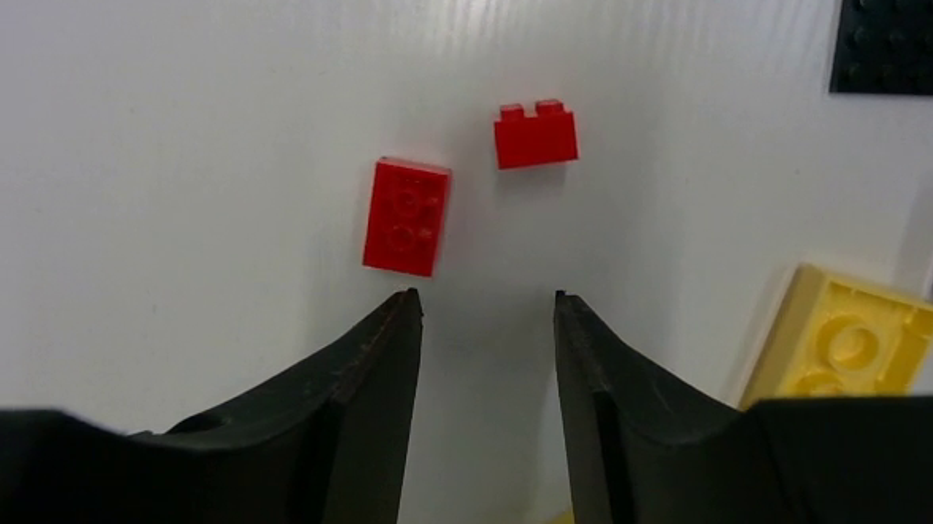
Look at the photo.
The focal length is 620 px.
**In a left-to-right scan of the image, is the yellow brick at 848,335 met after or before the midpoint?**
after

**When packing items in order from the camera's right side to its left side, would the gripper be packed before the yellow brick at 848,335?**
no

